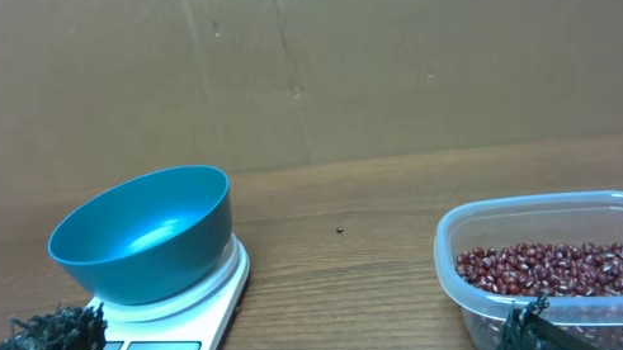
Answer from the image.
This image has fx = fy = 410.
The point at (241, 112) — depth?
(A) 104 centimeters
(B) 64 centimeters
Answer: B
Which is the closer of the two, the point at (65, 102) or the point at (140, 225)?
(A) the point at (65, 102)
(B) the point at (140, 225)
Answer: B
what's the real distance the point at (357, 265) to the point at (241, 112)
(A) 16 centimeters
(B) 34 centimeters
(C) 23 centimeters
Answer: B
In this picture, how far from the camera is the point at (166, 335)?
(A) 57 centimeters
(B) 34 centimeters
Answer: B
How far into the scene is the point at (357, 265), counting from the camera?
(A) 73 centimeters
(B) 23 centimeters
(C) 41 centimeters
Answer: C
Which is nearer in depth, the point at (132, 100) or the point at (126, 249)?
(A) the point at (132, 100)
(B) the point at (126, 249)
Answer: B
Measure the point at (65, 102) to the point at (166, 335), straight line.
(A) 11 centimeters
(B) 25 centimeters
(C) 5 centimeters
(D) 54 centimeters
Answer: D
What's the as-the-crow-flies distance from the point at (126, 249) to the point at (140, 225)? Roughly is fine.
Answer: 3 centimeters
